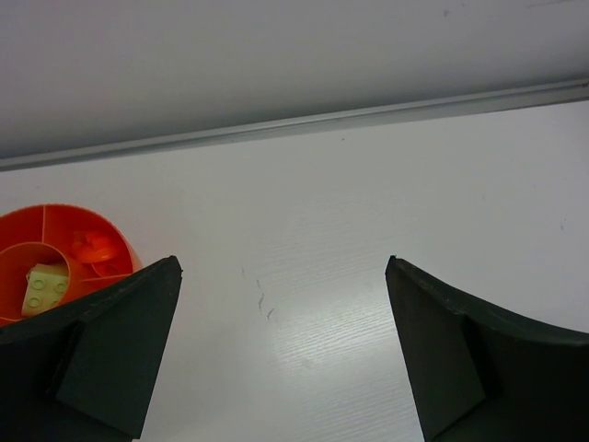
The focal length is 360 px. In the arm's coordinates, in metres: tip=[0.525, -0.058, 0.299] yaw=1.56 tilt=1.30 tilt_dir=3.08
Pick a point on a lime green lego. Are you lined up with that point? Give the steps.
Lime green lego: pixel (48, 280)
Going straight down, the gripper lands at: (247, 341)
Error right in the picture ~ -0.169 m
Error up in the picture ~ 0.034 m
Picture right, in the arm's axes = (cos(yaw), sin(yaw)) = (cos(1.56), sin(1.56)) = (0.011, 1.000)
Picture up, in the arm's axes = (-sin(yaw), cos(yaw)) = (-1.000, 0.011)
Move = error right * picture right + error up * picture up = -0.169 * (0.011, 1.000) + 0.034 * (-1.000, 0.011) = (-0.036, -0.169) m
Target = tip + move = (0.525, -0.058) + (-0.036, -0.169) = (0.489, -0.227) m
Length of the move = sqrt((-0.036)**2 + (-0.169)**2) = 0.173 m
Lined up (within 0.02 m)? 0.173 >= 0.02, so no
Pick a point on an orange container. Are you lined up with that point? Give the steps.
Orange container: pixel (48, 234)
Going straight down, the gripper lands at: (247, 341)
Error right in the picture ~ -0.185 m
Error up in the picture ~ 0.078 m
Picture right, in the arm's axes = (cos(yaw), sin(yaw)) = (cos(1.56), sin(1.56)) = (0.011, 1.000)
Picture up, in the arm's axes = (-sin(yaw), cos(yaw)) = (-1.000, 0.011)
Move = error right * picture right + error up * picture up = -0.185 * (0.011, 1.000) + 0.078 * (-1.000, 0.011) = (-0.080, -0.184) m
Target = tip + move = (0.525, -0.058) + (-0.080, -0.184) = (0.445, -0.242) m
Length of the move = sqrt((-0.080)**2 + (-0.184)**2) = 0.201 m
Lined up (within 0.02 m)? 0.201 >= 0.02, so no
